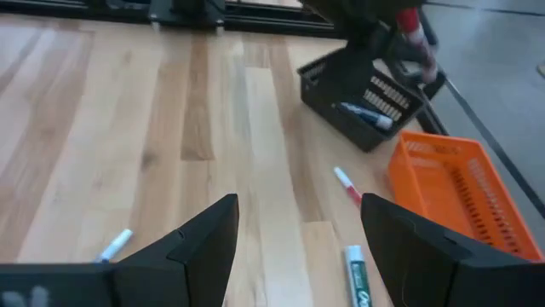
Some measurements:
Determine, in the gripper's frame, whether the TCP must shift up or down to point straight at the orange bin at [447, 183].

down

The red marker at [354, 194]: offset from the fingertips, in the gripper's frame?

right 8.6 cm, then down 10.6 cm, then forward 19.8 cm

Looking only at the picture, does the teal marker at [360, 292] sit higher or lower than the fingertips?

lower

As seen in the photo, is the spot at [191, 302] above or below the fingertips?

below

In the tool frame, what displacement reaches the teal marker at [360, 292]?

right 7.0 cm, then down 15.4 cm, then forward 9.8 cm

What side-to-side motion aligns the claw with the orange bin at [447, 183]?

right 22.2 cm

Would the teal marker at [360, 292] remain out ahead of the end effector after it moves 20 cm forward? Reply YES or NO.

NO

